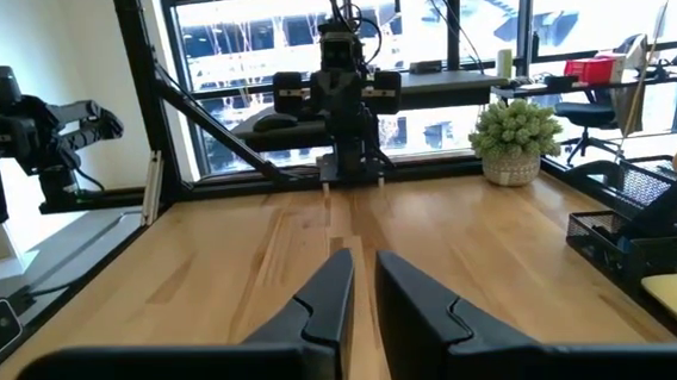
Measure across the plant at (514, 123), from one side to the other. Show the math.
True span ≈ 9.5 cm
Edges: (514, 101), (516, 156)
Span in the image = √((516 − 514)² + (156 − 101)²) = 55 px
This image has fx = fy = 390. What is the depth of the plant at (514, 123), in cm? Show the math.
Distance from the camera = focal length × true span ÷ span in the image = 390 × 9.5 ÷ 55 = 67.4 cm
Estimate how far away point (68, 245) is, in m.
0.63
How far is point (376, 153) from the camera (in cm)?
77.0
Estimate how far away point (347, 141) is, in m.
0.75
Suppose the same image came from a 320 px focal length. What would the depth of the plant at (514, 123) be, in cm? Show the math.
Distance from the camera = focal length × true span ÷ span in the image = 320 × 9.5 ÷ 55 = 55.3 cm
